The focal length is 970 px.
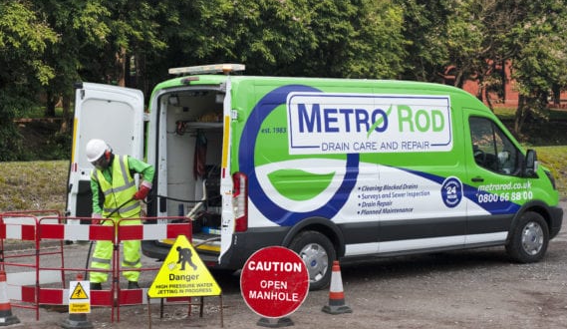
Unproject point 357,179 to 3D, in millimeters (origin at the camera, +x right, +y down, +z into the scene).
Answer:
(867, 182, 11442)

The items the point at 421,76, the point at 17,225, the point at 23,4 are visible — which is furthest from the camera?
the point at 421,76

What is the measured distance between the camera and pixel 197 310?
9969 millimetres

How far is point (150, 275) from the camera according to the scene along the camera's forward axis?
1228 centimetres

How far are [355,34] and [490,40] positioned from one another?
13.6m

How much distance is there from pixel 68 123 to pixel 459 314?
2519cm

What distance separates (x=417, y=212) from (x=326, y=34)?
2301 cm

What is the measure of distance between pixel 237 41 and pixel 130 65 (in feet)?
12.8

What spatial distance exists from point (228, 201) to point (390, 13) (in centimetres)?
2875

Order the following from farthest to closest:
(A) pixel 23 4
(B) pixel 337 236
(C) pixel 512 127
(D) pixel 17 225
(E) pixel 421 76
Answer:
1. (C) pixel 512 127
2. (E) pixel 421 76
3. (A) pixel 23 4
4. (B) pixel 337 236
5. (D) pixel 17 225

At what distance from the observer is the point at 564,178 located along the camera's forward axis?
92.9 ft

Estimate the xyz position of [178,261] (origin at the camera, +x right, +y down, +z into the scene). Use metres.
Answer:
(-0.99, 0.92, 9.11)

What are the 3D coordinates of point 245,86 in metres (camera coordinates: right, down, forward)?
(-0.41, -0.85, 10.46)

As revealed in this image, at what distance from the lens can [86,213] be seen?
11.3m

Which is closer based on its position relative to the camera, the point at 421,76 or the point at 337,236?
the point at 337,236

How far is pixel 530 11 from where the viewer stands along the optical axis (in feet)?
153

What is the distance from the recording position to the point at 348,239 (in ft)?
37.2

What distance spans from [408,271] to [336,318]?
354cm

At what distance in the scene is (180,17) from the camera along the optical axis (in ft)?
97.1

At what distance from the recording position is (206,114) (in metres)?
12.0

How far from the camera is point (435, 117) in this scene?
40.6ft

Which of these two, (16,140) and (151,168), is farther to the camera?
(16,140)

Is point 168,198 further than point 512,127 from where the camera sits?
No
